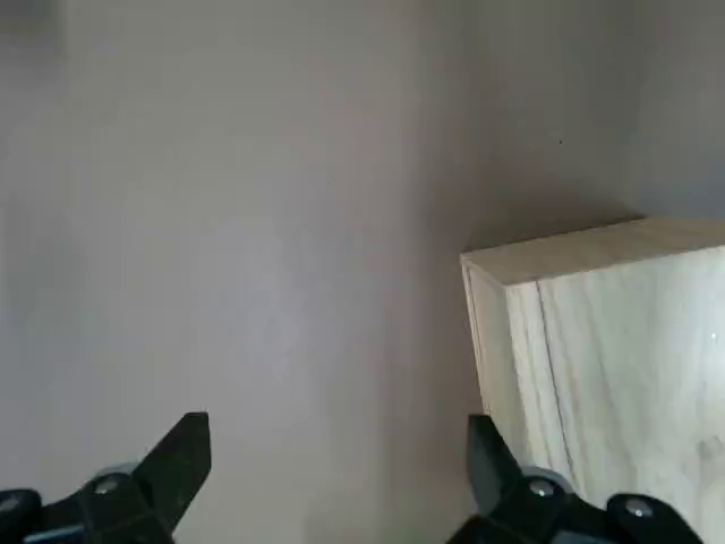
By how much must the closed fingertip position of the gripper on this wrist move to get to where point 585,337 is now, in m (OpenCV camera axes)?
(0.204, 0.001, 0.231)

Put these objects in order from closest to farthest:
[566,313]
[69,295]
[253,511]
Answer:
[566,313], [69,295], [253,511]

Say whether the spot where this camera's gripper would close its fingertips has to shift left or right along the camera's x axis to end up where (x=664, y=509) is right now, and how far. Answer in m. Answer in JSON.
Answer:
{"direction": "right", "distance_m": 0.069}

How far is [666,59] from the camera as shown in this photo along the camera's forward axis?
1.737 ft

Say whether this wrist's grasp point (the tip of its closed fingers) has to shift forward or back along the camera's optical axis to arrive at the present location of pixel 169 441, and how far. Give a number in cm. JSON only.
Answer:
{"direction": "back", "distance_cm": 3.9}

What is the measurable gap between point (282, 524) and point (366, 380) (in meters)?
0.254

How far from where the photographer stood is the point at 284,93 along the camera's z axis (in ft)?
1.772

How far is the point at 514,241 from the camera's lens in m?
0.568

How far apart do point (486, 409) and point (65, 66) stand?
2.258 feet

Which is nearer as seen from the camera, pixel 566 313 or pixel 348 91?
pixel 566 313

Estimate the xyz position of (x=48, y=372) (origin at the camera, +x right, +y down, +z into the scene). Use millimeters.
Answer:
(-438, 130, 603)

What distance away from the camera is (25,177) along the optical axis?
0.561 m

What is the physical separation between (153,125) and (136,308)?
0.240m

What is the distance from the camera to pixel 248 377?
60.0 centimetres

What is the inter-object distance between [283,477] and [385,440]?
15.6 centimetres

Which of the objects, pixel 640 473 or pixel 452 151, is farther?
pixel 452 151

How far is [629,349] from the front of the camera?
387 mm

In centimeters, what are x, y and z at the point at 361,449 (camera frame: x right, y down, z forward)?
(-0.4, 24.0, 61.6)

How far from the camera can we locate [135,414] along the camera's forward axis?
0.611 meters

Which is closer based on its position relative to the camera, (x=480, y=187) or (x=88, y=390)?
(x=480, y=187)

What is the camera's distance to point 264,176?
55.7cm

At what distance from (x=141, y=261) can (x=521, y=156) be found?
1.670 ft

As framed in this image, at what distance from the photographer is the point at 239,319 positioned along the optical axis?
0.587m

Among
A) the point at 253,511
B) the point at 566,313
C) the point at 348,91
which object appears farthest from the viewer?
the point at 253,511

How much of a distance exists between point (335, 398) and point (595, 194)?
43.3 cm

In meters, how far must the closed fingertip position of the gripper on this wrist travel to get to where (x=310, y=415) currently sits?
0.478

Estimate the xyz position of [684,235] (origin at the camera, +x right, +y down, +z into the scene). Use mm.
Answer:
(321, -43, 436)
